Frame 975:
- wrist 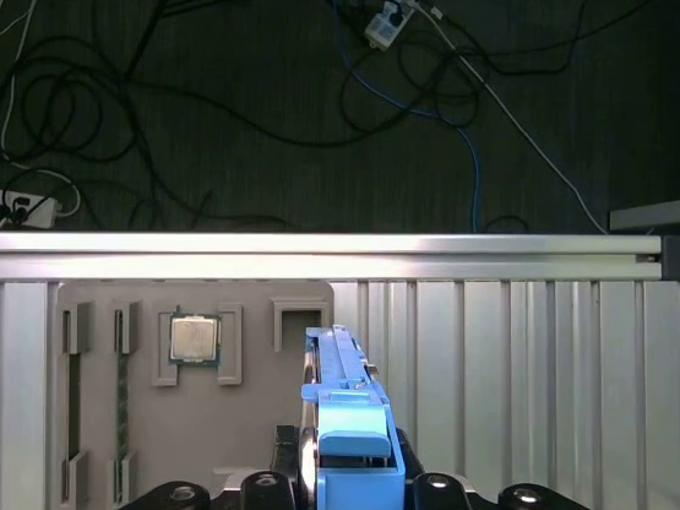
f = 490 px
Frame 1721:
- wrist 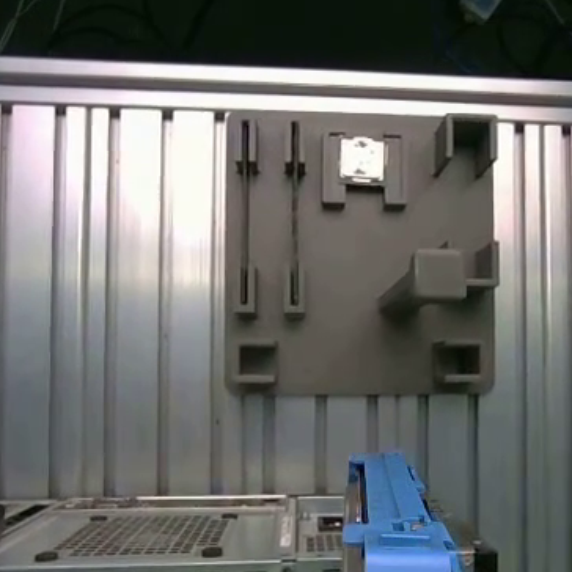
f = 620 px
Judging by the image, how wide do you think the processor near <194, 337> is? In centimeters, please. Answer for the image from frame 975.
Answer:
The span of the processor near <194, 337> from edge to edge is 3.5 cm.
